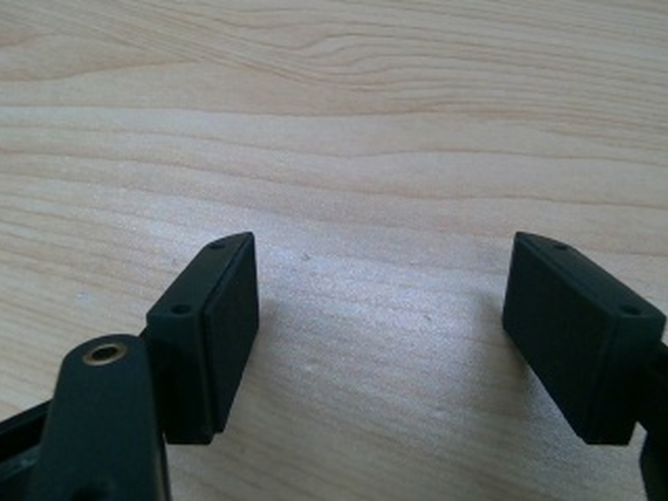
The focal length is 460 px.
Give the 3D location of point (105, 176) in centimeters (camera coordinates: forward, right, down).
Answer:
(13.1, -6.5, -2.1)

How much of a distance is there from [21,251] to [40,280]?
1.1 centimetres

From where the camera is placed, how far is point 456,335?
108mm

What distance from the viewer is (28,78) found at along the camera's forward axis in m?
0.151

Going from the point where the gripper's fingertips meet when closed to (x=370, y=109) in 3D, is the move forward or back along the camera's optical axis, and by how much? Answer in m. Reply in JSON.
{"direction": "forward", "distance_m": 0.031}

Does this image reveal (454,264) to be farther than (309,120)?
No

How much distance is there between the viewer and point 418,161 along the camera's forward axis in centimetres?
13.3

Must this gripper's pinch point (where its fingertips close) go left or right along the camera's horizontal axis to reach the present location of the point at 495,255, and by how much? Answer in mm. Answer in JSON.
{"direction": "right", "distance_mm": 31}

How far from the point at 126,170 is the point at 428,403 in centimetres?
10.4

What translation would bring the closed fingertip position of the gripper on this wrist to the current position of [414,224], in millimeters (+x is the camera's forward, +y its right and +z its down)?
(11, 10, -14)

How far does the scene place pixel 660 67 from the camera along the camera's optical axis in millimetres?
152

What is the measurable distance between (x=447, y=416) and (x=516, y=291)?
0.105 feet

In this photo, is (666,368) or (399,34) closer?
(666,368)

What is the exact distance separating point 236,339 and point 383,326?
0.041 m

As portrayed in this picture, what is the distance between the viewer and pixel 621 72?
5.94 inches

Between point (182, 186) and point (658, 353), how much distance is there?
116mm

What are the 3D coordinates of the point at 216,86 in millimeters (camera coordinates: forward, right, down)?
(149, -38, -53)

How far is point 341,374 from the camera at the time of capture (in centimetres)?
10.4

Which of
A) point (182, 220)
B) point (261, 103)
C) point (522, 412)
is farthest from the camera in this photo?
point (261, 103)

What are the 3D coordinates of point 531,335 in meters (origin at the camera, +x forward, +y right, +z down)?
(0.084, 0.037, 0.016)

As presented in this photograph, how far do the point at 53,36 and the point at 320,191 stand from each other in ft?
0.382

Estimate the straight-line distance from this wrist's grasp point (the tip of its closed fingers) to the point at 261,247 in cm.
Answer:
3.2

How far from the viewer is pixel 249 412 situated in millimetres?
100

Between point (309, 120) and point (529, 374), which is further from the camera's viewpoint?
point (309, 120)

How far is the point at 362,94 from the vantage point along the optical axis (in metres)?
0.146

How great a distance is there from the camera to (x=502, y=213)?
124 millimetres

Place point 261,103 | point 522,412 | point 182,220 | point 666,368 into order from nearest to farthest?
point 666,368, point 522,412, point 182,220, point 261,103
